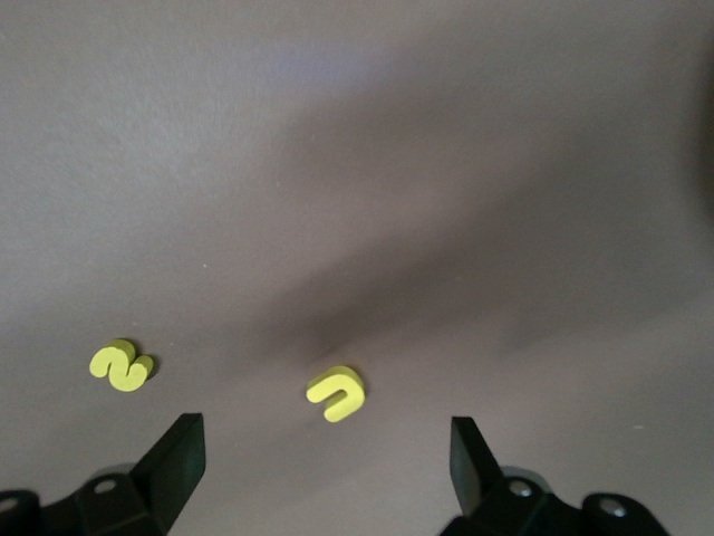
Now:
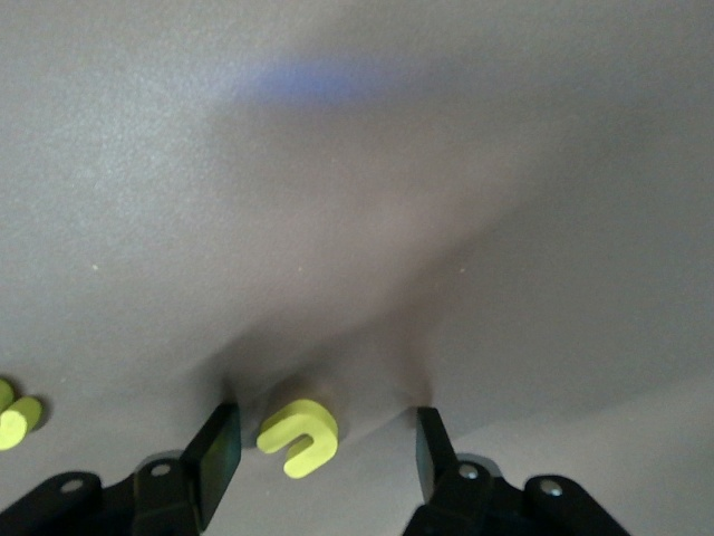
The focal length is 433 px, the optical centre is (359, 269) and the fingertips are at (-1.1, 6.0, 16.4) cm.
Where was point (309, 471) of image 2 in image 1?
[344, 417]
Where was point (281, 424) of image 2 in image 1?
[324, 382]
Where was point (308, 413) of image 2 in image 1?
[344, 374]
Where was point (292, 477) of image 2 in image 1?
[331, 421]
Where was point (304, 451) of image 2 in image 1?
[340, 402]
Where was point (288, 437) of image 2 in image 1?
[329, 391]
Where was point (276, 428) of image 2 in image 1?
[320, 384]
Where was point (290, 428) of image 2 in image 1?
[331, 385]
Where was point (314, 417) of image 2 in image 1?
[348, 377]
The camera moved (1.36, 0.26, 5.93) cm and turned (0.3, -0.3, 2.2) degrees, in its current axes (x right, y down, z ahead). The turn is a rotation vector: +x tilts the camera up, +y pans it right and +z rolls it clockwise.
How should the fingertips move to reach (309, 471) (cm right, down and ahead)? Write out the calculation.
In image 1: (344, 417)
Lens distortion: small
Corrected for the turn = (344, 417) rotated by (-0.3, 0.3, -2.2) degrees = (352, 420)
Parallax in y = 420 − 471 = -51 px
Pixels from centre = 420 − 269 = 151 px
Depth = (focal length × move down − pixels from centre × move ahead) / parallax = (433 × 0.26 − 151 × 5.93) / (-51) = (112.58 − 895.43) / (-51) = -782.85 / (-51) = 15.3 cm
Right of the camera = (x − centre x) × depth / focal length = (309 − 359) × 15.3 / 433 = -1.8 cm
Down from the camera = (y − centre y) × depth / focal length = (471 − 269) × 15.3 / 433 = 7.1 cm
From the fingertips = (right, down, depth) − fingertips = (-1.8, 7.1, 15.3) − (-1.1, 6.0, 16.4) = (-0.7, 1.1, -1.1) cm
Between the fingers? maybe
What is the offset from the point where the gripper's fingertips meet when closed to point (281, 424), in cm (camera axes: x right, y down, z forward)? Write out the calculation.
In image 1: (324, 382)
Lens distortion: small
Corrected for the turn = (324, 382) rotated by (-0.3, 0.3, -2.2) degrees = (331, 386)
Parallax in x = 331 − 281 = 50 px
Pixels from centre = 331 − 359 = -28 px
Depth = (focal length × move right − pixels from centre × move ahead) / parallax = (433 × 1.36 − (-28) × 5.93) / 50 = (588.88 − (-166.04)) / 50 = 754.92 / 50 = 15.1 cm
Right of the camera = (x − centre x) × depth / focal length = (281 − 359) × 15.1 / 433 = -2.7 cm
Down from the camera = (y − centre y) × depth / focal length = (424 − 269) × 15.1 / 433 = 5.4 cm
From the fingertips = (right, down, depth) − fingertips = (-2.7, 5.4, 15.1) − (-1.1, 6.0, 16.4) = (-1.6, -0.6, -1.3) cm
Between the fingers? yes
